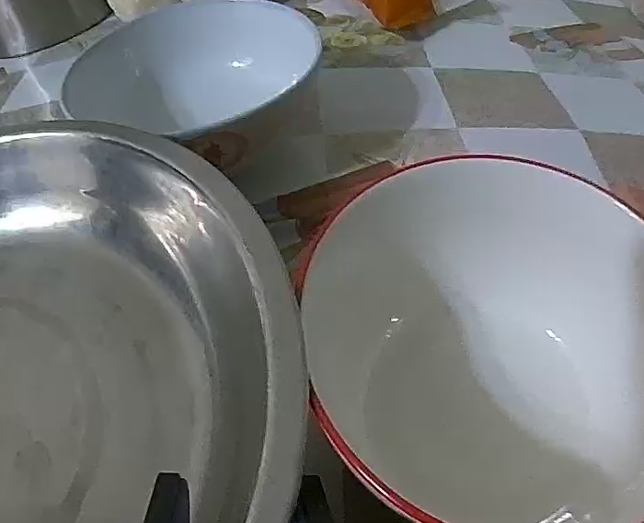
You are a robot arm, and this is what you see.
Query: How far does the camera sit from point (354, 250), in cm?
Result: Approx. 15.9 centimetres.
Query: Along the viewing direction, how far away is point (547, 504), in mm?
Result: Approx. 155 millimetres.
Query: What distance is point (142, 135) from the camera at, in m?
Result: Approx. 0.177 metres.
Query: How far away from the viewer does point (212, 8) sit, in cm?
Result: Approx. 26.5 centimetres.
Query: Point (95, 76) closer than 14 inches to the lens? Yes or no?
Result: Yes.
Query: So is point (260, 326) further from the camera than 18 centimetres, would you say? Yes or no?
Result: No.
